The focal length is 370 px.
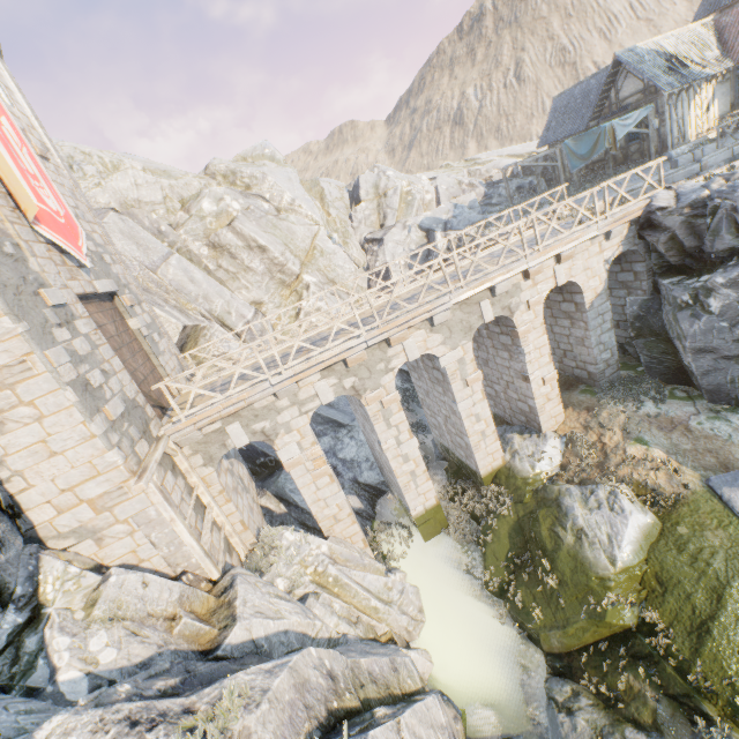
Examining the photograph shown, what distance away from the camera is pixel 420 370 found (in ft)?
48.6

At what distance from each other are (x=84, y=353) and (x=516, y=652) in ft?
42.8

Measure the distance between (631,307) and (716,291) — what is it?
4.10 metres

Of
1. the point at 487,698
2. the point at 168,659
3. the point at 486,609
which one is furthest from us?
the point at 486,609

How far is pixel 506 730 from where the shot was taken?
8.59 meters

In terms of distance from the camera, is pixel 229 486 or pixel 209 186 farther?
pixel 209 186

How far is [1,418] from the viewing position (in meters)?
6.79

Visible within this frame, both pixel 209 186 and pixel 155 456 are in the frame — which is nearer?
pixel 155 456

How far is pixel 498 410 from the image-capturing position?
17047mm

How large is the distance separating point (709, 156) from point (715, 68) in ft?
29.2

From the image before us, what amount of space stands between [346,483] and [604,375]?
11.6 metres

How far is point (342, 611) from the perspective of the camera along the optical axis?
10.1m

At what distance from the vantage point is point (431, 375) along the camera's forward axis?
46.0ft

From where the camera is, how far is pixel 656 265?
13664 mm

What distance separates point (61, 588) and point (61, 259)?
7635mm

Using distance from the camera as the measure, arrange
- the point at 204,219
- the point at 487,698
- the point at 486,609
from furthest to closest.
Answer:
the point at 204,219 > the point at 486,609 > the point at 487,698

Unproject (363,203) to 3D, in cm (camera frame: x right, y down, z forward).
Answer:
(-55, -1441, 3212)

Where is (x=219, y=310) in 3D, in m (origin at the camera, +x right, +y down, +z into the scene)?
(-8.44, -3.36, 20.86)

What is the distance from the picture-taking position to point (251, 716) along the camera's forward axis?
5090mm

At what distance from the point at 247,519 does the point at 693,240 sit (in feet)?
56.1

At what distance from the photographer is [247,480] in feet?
46.3

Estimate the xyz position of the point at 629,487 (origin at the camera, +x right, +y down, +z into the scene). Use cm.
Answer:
(800, 364, 1136)

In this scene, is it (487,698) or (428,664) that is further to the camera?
(428,664)
